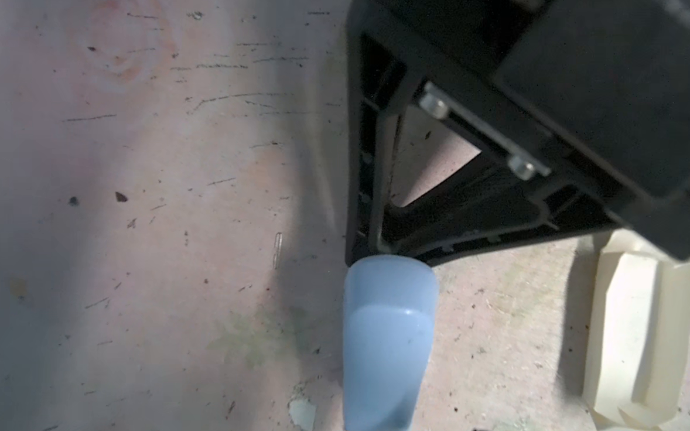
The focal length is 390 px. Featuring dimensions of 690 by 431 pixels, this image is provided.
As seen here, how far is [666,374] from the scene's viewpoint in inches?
5.12

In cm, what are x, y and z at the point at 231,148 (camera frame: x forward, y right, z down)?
(15.2, -3.9, -2.2)

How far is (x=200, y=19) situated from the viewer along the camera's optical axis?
154 millimetres

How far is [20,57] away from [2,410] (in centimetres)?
11.4

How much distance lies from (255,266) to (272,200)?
2.3 cm

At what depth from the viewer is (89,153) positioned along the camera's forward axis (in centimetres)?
15.6

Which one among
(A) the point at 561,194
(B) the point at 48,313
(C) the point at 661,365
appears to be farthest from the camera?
(B) the point at 48,313

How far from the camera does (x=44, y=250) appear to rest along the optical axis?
0.157 metres

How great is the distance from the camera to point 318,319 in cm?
14.8

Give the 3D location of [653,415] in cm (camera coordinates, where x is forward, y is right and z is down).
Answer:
(12.7, 11.4, 6.9)

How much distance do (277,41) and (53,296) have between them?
0.114m

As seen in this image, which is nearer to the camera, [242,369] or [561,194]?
[561,194]

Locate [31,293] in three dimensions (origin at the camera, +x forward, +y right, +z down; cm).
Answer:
(15.7, -10.6, 2.5)

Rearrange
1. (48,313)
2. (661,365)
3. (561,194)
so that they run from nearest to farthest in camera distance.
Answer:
(561,194), (661,365), (48,313)

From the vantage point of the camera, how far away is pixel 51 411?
0.510ft

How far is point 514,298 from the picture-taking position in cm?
14.2

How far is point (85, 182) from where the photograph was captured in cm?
15.6

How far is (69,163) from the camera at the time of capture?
6.16 inches

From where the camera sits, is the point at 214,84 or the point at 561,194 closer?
the point at 561,194

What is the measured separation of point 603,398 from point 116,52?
211mm

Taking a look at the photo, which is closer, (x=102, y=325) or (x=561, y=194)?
(x=561, y=194)

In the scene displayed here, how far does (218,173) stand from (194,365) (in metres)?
0.064

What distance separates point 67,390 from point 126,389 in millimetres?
19
